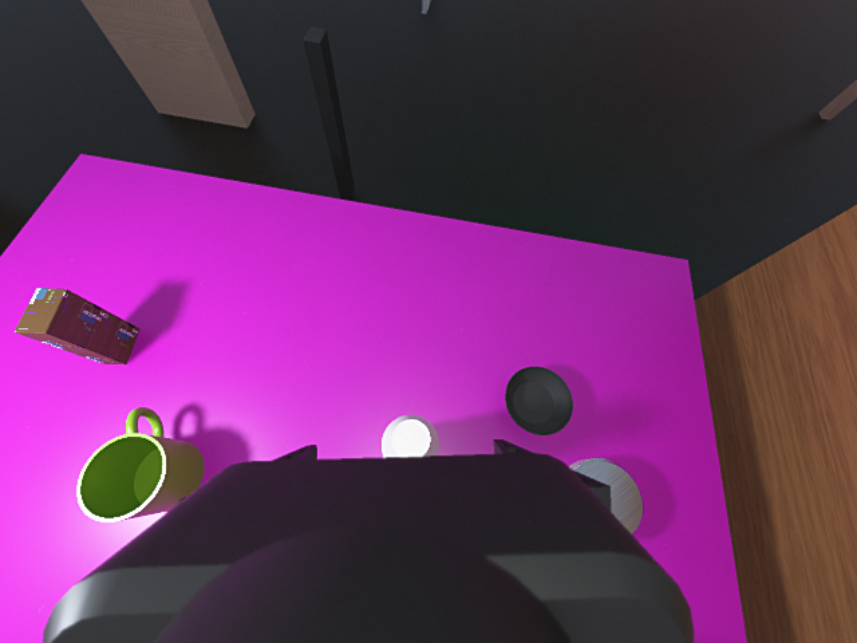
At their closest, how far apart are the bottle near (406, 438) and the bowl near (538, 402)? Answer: 0.101 m
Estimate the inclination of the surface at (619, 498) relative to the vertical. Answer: 90 degrees
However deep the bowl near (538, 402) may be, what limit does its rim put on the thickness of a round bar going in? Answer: 0.083 m
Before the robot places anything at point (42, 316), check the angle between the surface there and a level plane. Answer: 0 degrees
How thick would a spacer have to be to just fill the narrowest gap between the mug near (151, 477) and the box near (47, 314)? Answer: 0.089 m
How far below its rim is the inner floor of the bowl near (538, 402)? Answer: 0.021 m
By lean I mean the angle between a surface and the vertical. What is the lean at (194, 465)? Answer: 2 degrees
